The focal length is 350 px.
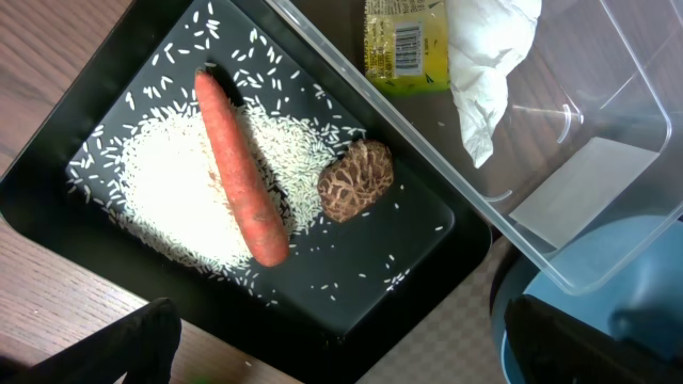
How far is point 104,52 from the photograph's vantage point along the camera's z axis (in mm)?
171

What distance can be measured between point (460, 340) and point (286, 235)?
0.217 meters

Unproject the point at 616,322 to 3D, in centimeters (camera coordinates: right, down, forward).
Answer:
(28.2, 13.5, 35.6)

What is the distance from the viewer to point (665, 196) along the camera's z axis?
212mm

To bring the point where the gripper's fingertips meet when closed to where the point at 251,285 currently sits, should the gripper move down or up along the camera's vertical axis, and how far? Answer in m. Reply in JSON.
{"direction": "down", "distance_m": 0.041}

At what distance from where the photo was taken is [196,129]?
0.751 feet

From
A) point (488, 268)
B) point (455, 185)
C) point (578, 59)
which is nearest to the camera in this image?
point (455, 185)

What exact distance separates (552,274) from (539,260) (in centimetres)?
1.4

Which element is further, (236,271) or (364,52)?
(236,271)

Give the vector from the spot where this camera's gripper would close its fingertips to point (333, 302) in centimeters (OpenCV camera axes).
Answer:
(-0.8, 6.1, 20.3)

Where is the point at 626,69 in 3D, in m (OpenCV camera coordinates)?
(0.225, -0.098, 0.273)

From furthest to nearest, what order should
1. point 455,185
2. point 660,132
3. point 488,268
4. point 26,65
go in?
point 488,268, point 660,132, point 26,65, point 455,185

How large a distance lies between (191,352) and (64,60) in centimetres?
23.5

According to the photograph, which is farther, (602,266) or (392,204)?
(392,204)

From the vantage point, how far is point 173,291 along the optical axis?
0.243 meters

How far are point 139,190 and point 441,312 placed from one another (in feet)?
0.897

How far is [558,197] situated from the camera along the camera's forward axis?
267 millimetres

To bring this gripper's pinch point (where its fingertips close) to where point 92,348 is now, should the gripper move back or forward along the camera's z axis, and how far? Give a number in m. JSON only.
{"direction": "back", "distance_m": 0.030}

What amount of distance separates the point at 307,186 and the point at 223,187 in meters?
0.060

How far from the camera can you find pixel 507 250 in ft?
1.034

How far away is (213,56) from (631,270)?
1.399ft

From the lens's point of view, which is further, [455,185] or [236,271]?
[236,271]

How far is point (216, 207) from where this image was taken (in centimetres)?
25.0

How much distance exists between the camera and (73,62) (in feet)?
0.681

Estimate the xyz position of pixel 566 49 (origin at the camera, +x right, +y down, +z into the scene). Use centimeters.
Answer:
(16.7, -10.8, 25.8)

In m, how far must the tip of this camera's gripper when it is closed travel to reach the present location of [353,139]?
0.172

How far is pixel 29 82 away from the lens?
0.679 feet
